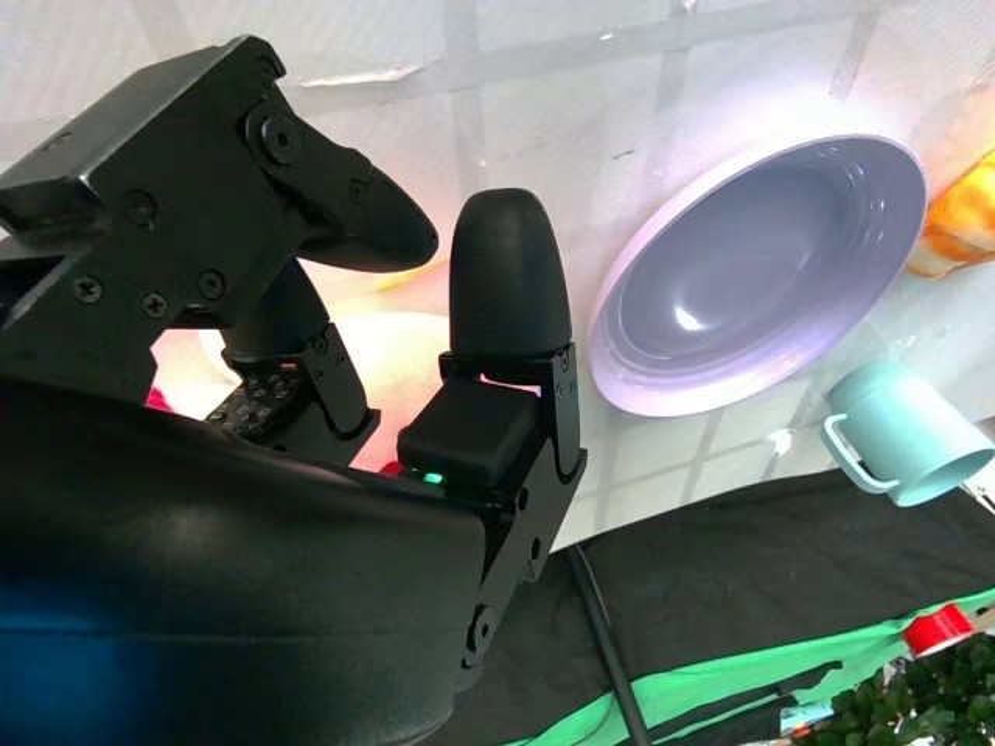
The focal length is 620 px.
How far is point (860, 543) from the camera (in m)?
0.896
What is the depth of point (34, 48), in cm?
17.8
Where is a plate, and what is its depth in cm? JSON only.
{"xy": [751, 272], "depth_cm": 36.3}
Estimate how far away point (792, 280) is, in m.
0.375
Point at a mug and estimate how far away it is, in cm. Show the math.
Location: (918, 443)
Endpoints: (856, 484), (938, 395)
Apparent span = √((938 - 856)² + (484 - 395)²) = 121 px
True span ≈ 9.1 cm
Depth = focal length · true span / apparent span = 620 · 9.1 / 121 = 46.6 cm
